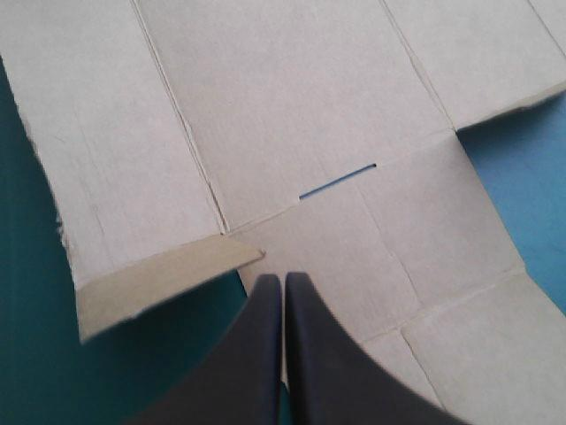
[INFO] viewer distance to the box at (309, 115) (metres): 0.319
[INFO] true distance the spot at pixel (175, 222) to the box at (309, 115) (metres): 0.123
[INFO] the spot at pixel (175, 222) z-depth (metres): 0.307
